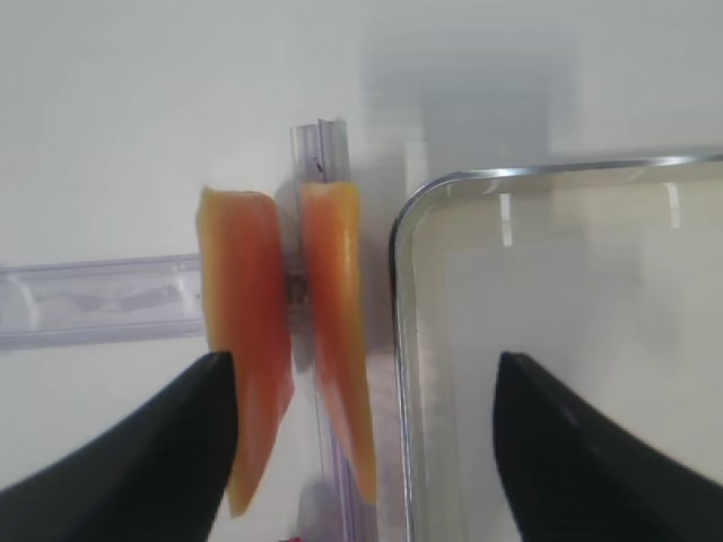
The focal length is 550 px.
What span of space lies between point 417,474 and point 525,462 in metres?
0.16

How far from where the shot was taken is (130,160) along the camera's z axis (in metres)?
0.23

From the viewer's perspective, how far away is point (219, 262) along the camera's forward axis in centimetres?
13.9

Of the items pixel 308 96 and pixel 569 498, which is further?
pixel 308 96

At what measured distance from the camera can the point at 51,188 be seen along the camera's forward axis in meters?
0.23

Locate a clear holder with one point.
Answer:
[321, 158]

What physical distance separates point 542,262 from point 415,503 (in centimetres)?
11.9

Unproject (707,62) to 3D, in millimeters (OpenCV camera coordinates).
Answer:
(134, -71, 216)

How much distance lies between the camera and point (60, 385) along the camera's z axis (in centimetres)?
24.6

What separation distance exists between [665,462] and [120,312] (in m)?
0.22

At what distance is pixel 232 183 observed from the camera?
229 mm

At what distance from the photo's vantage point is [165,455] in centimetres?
8.2

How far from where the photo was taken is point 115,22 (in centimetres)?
22.1

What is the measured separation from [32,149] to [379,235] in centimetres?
14.7

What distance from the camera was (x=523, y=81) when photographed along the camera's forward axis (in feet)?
0.72

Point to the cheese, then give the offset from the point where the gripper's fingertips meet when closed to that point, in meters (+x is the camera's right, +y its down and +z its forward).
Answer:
(284, 339), offset (-0.031, 0.007, 0.090)

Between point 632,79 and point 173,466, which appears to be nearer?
point 173,466

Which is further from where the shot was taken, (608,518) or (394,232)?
(394,232)

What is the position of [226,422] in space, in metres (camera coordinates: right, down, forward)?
(-0.027, 0.035, 0.110)
